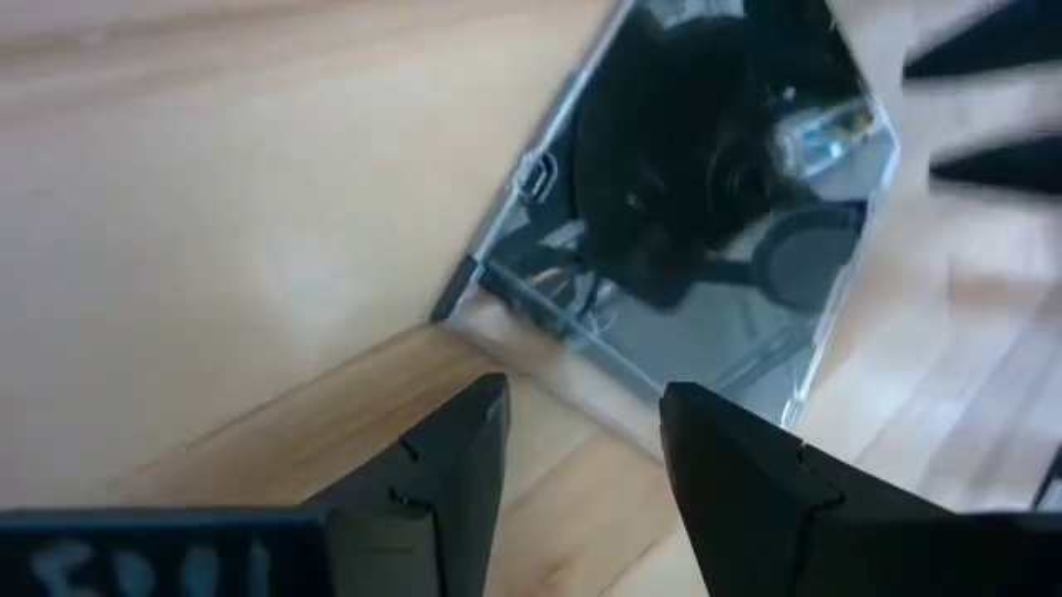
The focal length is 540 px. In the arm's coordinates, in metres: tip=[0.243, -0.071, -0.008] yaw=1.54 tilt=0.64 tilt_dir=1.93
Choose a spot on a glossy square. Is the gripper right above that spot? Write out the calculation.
Glossy square: pixel (697, 216)
Going straight down, the gripper lands at: (564, 389)
Error right in the picture ≈ 0.040 m
Error up in the picture ≈ 0.037 m
Picture right, in the arm's axes = (cos(yaw), sin(yaw)) = (cos(1.54), sin(1.54)) = (0.031, 1.000)
Picture up, in the arm's axes = (-sin(yaw), cos(yaw)) = (-1.000, 0.031)
Move = error right · picture right + error up · picture up = 0.040 · (0.031, 1.000) + 0.037 · (-1.000, 0.031) = (-0.036, 0.041) m
Goal = tip + move = (0.243, -0.071) + (-0.036, 0.041) = (0.207, -0.030) m
Length of the move = √((-0.036)² + 0.041²) = 0.055 m
Lined up (within 0.02 m)? 0.055 ≥ 0.02, so no
